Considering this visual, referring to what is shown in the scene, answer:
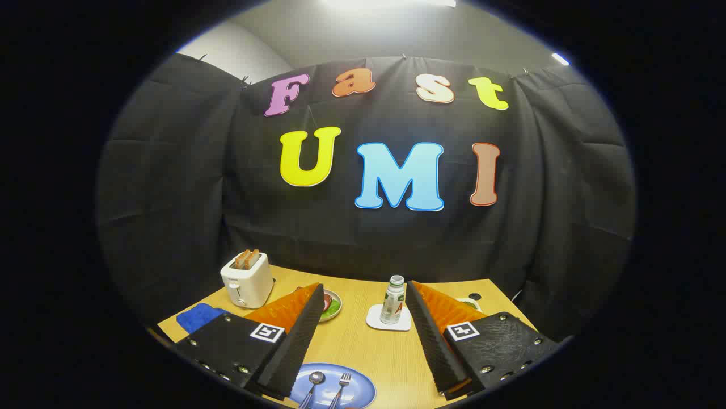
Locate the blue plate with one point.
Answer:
(363, 384)

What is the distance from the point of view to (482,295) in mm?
591

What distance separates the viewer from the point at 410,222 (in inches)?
28.16

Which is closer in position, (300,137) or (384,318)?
(384,318)

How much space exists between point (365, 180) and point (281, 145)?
16.97 inches

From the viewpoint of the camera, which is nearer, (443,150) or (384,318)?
(384,318)

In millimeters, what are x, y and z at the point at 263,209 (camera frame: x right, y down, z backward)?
(-490, -14, -776)

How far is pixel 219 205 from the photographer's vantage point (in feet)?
2.590

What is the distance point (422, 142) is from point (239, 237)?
1030 millimetres

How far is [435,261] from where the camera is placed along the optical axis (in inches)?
29.01

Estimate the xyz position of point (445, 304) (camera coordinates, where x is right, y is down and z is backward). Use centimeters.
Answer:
(5.3, 7.2, -10.4)

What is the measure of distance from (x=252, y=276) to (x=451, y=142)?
2.951ft

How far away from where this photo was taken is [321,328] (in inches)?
16.99

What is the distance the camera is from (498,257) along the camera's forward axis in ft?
2.289

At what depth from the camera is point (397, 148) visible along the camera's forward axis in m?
0.674

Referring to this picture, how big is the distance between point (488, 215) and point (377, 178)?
1.643 ft

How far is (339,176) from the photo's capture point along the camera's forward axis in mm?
718

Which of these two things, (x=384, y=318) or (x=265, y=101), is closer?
(x=384, y=318)
